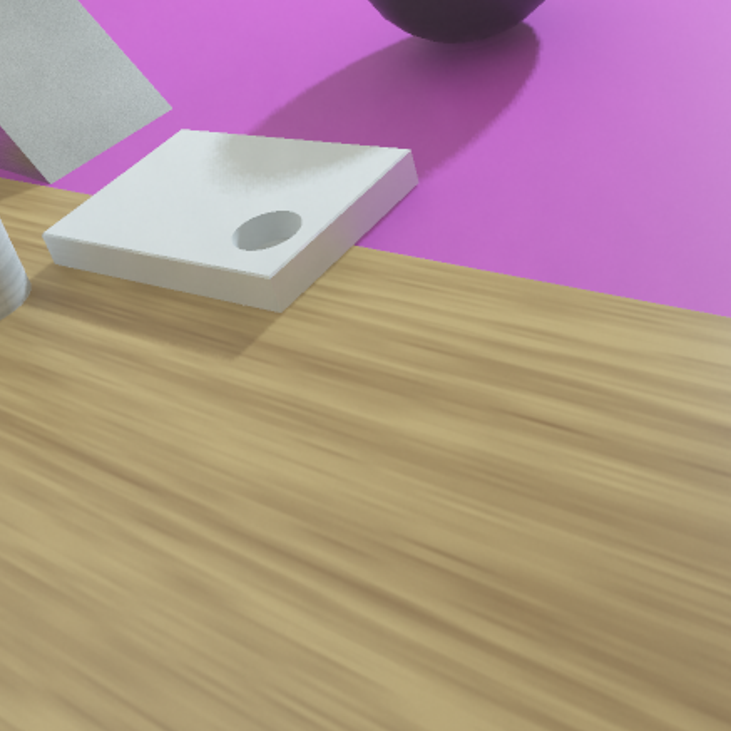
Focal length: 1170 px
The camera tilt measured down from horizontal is 35°.
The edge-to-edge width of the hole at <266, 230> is 1.7 cm.
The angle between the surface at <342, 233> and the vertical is 0°.
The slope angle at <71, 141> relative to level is 46°.
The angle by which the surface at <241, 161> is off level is 0°.
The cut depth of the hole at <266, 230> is 0.8 cm.
